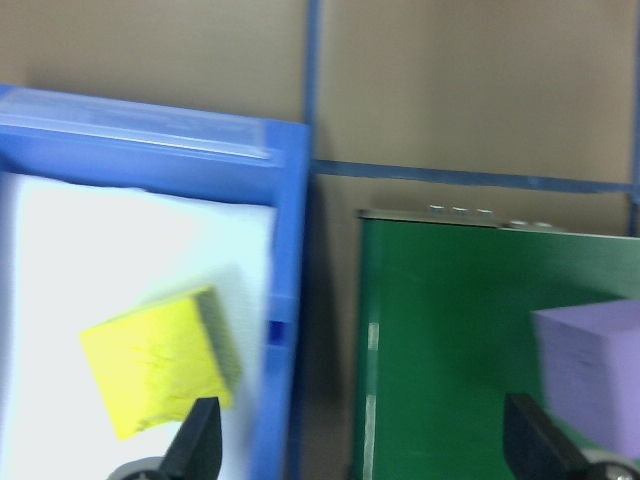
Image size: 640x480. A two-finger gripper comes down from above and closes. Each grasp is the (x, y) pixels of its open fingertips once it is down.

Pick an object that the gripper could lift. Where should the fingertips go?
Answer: [[169, 276], [174, 427]]

